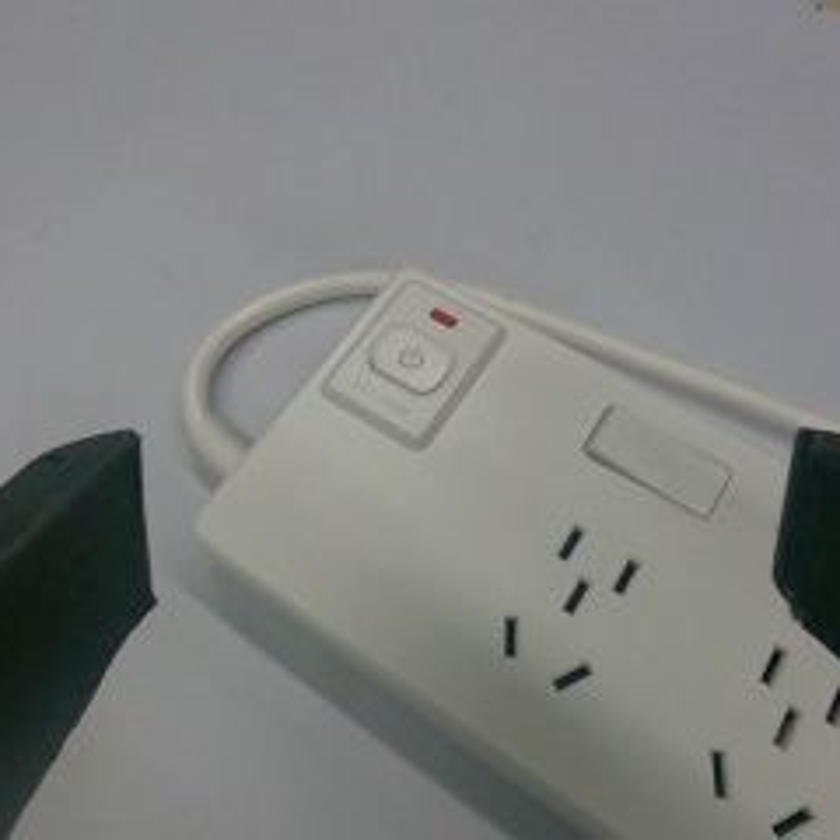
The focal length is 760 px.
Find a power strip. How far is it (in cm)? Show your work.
Position in the image: (491, 516)
Edges: (523, 782), (762, 450)
Apparent size = √((762 - 523)² + (782 - 450)²) = 409 px
Physical size ≈ 8.6 cm
Depth = focal length × physical size / apparent size = 760 × 8.6 / 409 = 16.0 cm
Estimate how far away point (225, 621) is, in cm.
17.8
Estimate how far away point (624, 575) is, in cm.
15.4
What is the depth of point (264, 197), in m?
0.238
